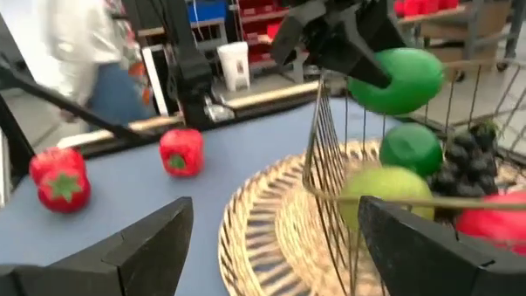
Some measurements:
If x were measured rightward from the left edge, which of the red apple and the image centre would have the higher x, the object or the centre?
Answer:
the object
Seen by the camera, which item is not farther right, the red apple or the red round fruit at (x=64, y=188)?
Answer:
the red round fruit
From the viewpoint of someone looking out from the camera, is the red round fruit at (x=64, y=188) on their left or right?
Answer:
left
